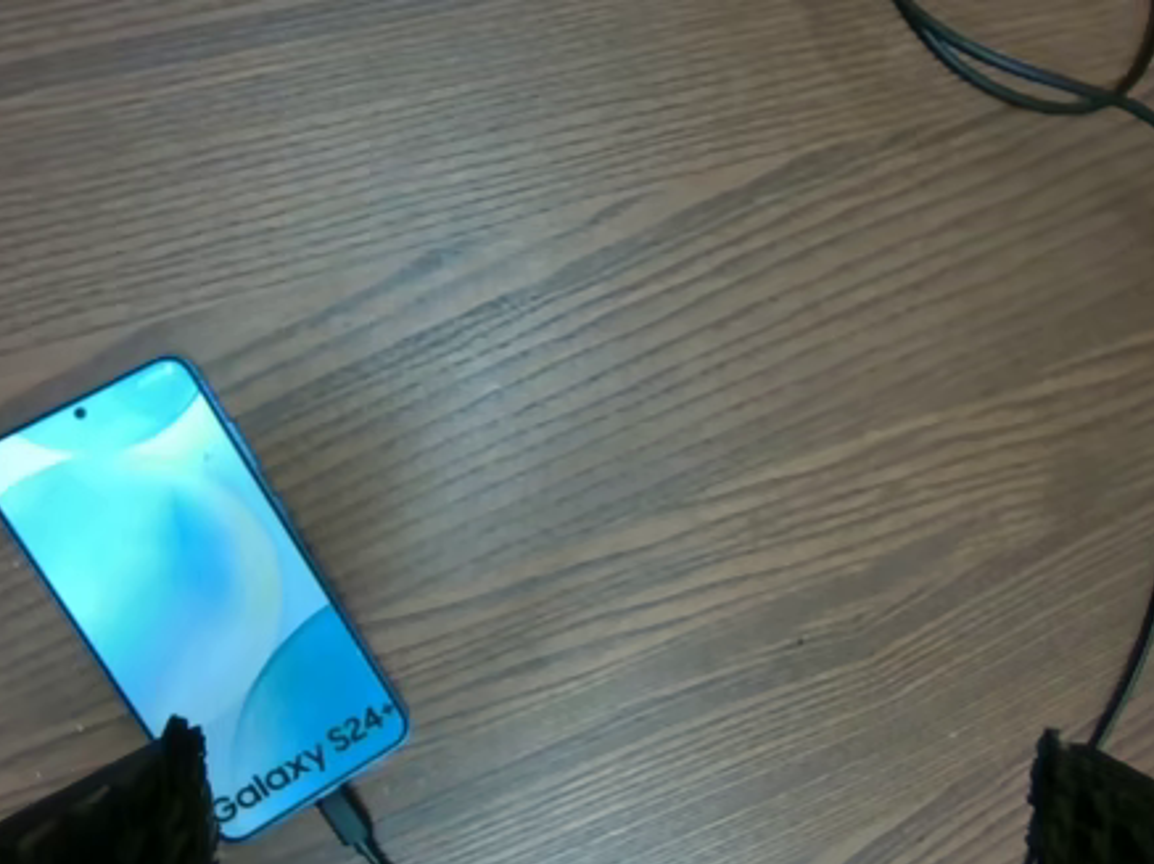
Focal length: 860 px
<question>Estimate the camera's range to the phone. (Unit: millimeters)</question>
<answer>283 mm</answer>
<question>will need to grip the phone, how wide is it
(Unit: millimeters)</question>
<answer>74 mm</answer>
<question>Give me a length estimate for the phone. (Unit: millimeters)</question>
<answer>158 mm</answer>
